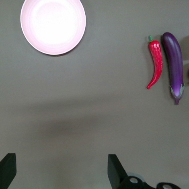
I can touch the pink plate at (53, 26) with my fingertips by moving 51mm to the left, 259mm up and 347mm forward.
